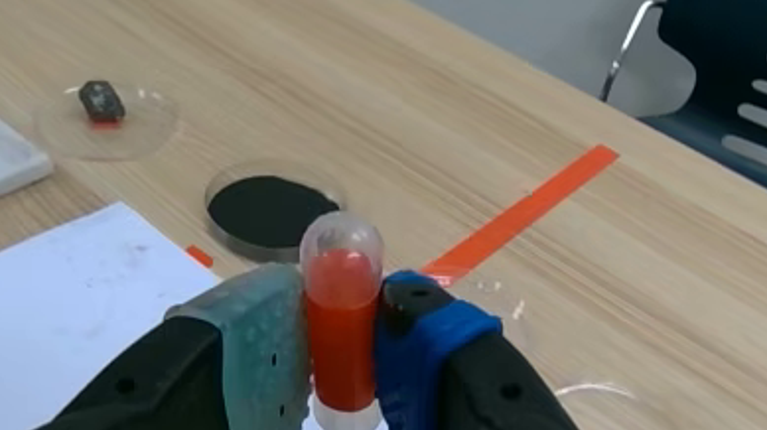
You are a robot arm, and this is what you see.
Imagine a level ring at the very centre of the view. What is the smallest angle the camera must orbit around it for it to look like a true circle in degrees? 52
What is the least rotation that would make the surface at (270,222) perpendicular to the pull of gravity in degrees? 3
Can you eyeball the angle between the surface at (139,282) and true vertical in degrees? 89
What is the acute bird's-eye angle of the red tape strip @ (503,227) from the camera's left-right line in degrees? 49
